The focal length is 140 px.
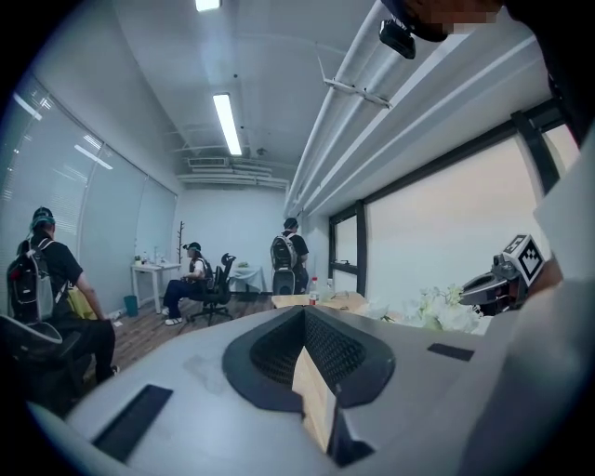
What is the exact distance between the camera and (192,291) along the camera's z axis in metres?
1.635

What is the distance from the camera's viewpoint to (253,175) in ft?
9.543

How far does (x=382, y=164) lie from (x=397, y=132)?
0.268 m

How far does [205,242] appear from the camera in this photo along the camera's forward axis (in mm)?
2904

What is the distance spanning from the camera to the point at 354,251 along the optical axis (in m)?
1.890

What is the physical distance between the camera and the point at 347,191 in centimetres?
147.8

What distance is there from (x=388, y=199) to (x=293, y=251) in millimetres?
1257

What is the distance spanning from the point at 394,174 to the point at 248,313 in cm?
276.4

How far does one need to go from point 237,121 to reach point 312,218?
2300 millimetres

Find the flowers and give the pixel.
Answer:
(437,311)

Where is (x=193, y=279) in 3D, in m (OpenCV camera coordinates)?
(-1.488, 0.582, 1.657)

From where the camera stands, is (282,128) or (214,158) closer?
(282,128)

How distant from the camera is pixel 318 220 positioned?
254.6 centimetres

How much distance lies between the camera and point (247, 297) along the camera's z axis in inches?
117.36

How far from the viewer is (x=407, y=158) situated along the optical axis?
0.779 m

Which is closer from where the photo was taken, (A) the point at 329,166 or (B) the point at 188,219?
(A) the point at 329,166

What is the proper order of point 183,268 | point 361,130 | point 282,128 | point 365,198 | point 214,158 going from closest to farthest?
point 361,130, point 365,198, point 282,128, point 214,158, point 183,268

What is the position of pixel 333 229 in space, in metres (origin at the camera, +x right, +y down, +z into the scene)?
(0.596, -0.157, 2.492)
